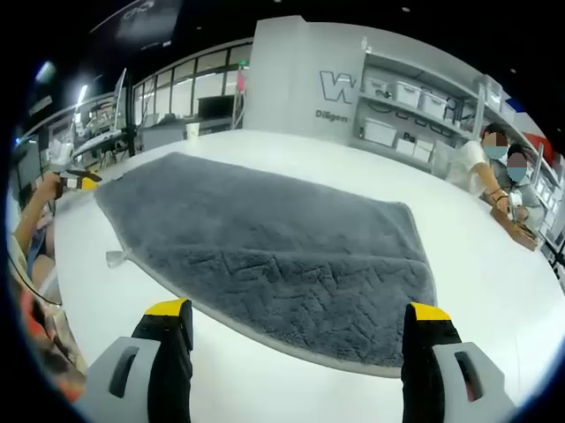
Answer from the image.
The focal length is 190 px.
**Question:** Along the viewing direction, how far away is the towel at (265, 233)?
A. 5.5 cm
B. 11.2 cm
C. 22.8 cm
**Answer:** C. 22.8 cm

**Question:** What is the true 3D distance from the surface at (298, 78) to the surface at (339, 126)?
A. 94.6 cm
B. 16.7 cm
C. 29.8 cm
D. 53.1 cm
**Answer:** A. 94.6 cm

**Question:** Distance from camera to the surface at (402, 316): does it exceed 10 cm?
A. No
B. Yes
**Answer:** B. Yes

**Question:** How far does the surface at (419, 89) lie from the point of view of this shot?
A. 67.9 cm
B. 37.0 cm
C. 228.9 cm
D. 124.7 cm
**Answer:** D. 124.7 cm

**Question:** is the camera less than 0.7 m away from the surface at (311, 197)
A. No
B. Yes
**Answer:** B. Yes

